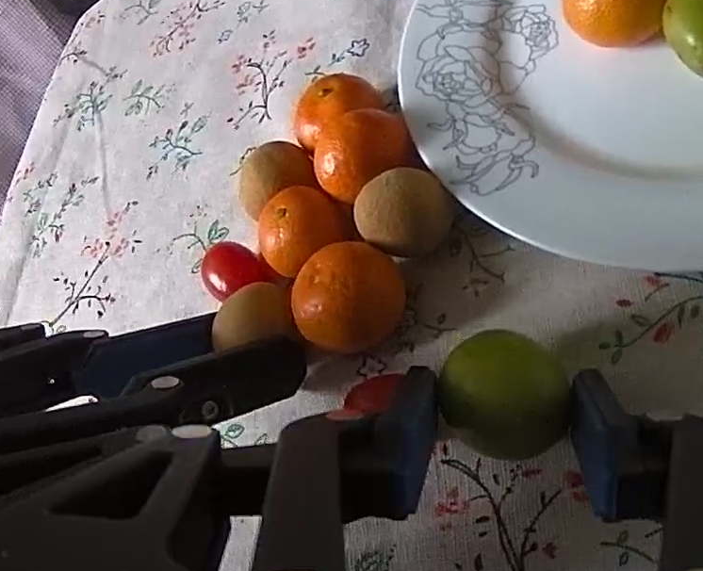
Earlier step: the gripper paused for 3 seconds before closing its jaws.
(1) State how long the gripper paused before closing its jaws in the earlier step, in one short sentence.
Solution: The gripper paused for 3 seconds.
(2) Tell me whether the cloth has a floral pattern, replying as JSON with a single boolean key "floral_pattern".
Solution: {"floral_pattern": true}
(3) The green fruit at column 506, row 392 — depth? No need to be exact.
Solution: 135 mm
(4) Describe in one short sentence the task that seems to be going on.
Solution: The gripper seems to be picking up fruit and putting it on a plate.
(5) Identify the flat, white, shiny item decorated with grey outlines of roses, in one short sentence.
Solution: It is a plate.
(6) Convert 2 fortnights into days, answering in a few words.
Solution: 28 days
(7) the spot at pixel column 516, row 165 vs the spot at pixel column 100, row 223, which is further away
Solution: The spot at pixel column 100, row 223
